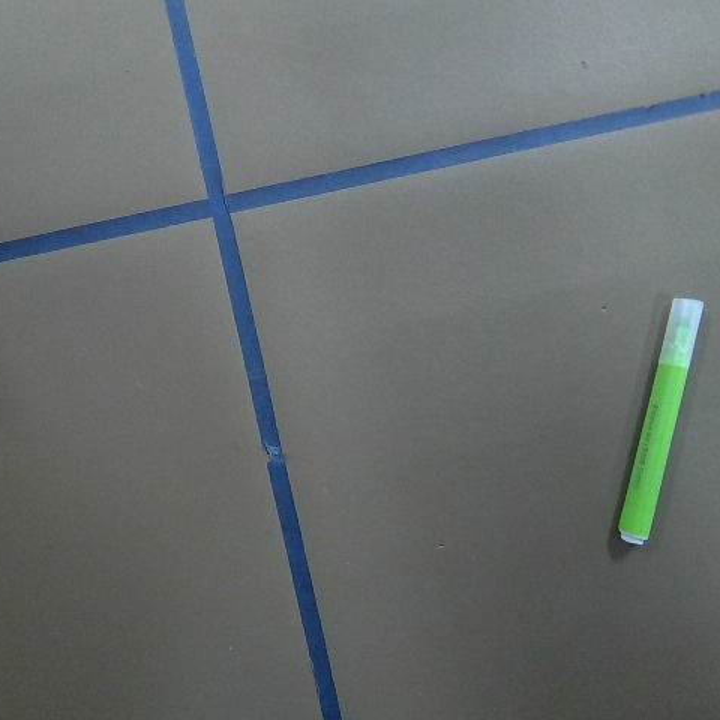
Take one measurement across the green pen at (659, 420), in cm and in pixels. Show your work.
Actual size ≈ 13.4 cm
Edges: (630, 543), (688, 299)
Apparent size = √((688 - 630)² + (543 - 299)²) = 251 px
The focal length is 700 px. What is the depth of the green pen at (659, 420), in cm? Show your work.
Distance from the camera = focal length × actual size / apparent size = 700 × 13.4 / 251 = 37.4 cm
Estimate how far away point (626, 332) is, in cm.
37.7
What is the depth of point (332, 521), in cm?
37.6
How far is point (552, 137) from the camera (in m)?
0.374
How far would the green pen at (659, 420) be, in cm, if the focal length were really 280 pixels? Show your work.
Distance from the camera = focal length × actual size / apparent size = 280 × 13.4 / 251 = 14.9 cm
